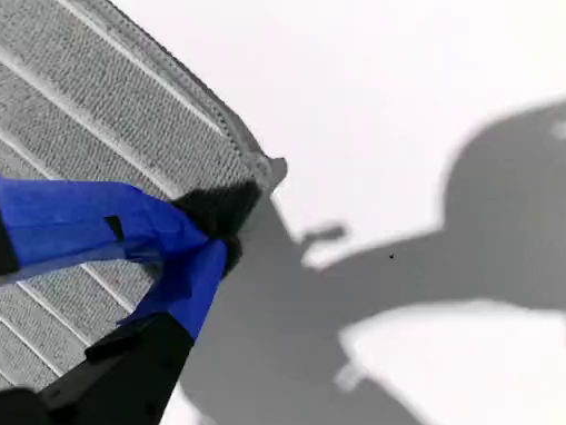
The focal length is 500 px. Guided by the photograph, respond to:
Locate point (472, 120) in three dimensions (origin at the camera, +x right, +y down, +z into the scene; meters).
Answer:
(0.048, -0.024, 0.131)

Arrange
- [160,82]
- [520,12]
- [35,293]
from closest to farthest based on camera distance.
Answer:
[520,12] → [160,82] → [35,293]

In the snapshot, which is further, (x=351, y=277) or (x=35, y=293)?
(x=35, y=293)

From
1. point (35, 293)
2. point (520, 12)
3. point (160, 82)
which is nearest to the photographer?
point (520, 12)

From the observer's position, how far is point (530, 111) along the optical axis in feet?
0.41

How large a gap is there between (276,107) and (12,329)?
0.16 metres

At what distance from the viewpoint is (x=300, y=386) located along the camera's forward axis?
7.05 inches

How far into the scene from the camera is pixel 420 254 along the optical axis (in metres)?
0.15

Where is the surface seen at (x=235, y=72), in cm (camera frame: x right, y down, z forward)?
(-1.4, -4.1, 14.7)

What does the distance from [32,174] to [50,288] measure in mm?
48

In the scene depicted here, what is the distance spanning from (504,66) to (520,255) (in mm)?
50

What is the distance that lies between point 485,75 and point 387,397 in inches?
4.14

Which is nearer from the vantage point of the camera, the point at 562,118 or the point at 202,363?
the point at 562,118

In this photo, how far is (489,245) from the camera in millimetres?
141

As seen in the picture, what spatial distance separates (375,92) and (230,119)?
0.04 m

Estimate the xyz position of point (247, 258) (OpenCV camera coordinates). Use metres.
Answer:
(-0.012, 0.015, 0.168)

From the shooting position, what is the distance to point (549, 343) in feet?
0.48

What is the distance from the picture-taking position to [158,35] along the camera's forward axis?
0.15 m

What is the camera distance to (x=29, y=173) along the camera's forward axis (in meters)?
0.18

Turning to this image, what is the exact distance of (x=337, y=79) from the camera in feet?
0.45

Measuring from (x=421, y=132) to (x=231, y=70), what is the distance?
5.7 centimetres

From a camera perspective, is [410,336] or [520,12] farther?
[410,336]

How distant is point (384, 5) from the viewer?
12.7 centimetres
